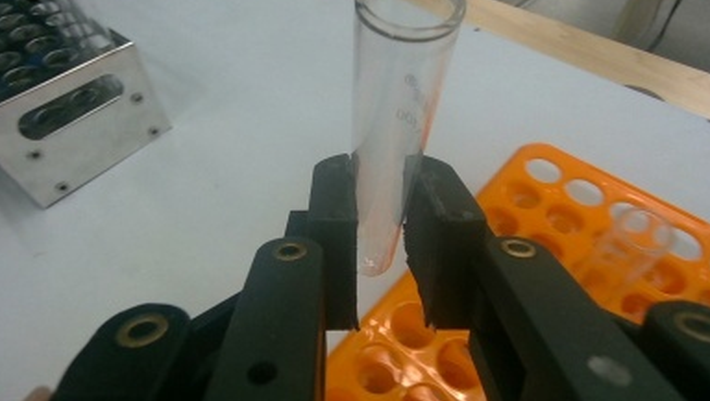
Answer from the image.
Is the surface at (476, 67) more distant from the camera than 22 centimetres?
Yes

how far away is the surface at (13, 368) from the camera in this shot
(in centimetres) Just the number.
20.2

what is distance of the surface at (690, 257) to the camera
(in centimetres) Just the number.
18.5

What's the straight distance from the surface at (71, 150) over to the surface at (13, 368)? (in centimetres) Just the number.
12.9

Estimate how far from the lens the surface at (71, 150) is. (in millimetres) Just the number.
255

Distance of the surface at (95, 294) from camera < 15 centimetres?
No

